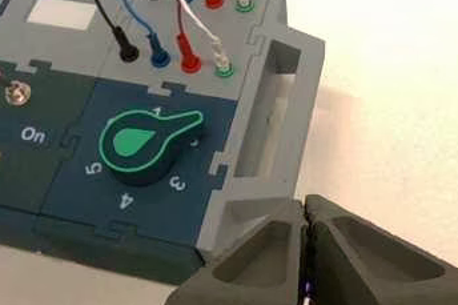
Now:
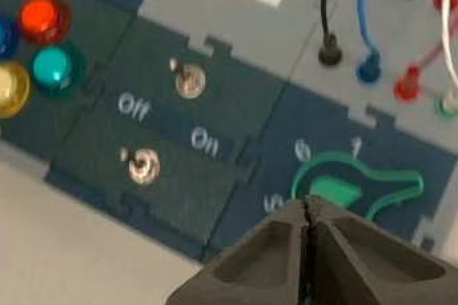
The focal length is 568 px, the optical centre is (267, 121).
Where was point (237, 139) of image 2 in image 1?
[60, 127]
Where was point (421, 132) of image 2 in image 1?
[207, 91]
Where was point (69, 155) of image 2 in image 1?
out of view
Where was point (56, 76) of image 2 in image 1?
out of view
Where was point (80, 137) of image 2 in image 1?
out of view
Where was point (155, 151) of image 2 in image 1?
out of view
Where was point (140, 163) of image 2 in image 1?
out of view
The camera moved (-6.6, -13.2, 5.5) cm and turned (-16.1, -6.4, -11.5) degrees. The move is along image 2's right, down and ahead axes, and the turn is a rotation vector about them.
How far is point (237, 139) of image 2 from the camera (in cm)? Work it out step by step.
Same point in image 1: (60, 127)
Lens distortion: small
Without the rotation = (60, 127) rotated by (16.1, 6.4, 11.5) degrees = (141, -69)
Parallax in y = -69 - 139 = -208 px
Pixels from centre = -69 - 121 = -190 px
Depth = (focal length * move down - pixels from centre * move ahead) / parallax = (568 * (-13.2) - (-190) * 5.5) / (-208) = (-7497.6 - (-1045)) / (-208) = -6452.6 / (-208) = 31.0 cm
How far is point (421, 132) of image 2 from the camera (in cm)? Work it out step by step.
Same point in image 1: (207, 91)
Lens distortion: small
Without the rotation = (207, 91) rotated by (16.1, 6.4, 11.5) degrees = (293, -80)
Parallax in y = -80 - 132 = -212 px
Pixels from centre = -80 - 121 = -201 px
Depth = (focal length * move down - pixels from centre * move ahead) / parallax = (568 * (-13.2) - (-201) * 5.5) / (-212) = (-7497.6 - (-1105.5)) / (-212) = -6392.1 / (-212) = 30.2 cm
